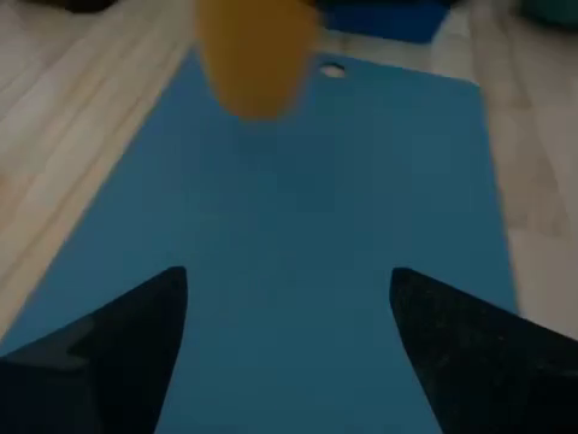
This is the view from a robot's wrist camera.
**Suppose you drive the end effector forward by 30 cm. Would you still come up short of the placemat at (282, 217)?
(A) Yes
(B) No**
B

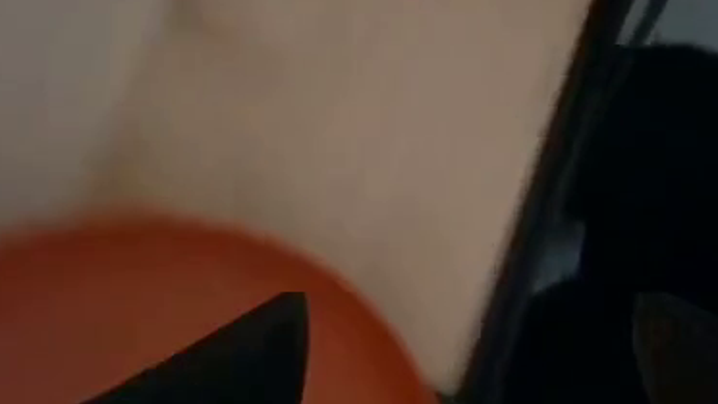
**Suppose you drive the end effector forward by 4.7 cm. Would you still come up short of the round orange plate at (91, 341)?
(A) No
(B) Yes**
B

